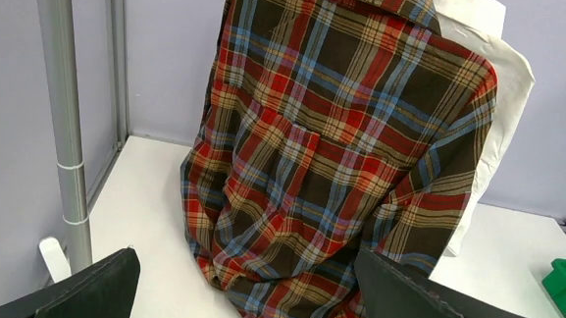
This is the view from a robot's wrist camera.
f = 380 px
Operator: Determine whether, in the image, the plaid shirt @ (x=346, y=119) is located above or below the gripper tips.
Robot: The plaid shirt @ (x=346, y=119) appears above the gripper tips in the image.
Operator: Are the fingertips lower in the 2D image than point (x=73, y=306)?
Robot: No.
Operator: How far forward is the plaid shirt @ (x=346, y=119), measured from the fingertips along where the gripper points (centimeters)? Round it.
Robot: Roughly 30 centimeters.
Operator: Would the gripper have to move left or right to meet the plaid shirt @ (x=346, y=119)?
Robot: Should be right.
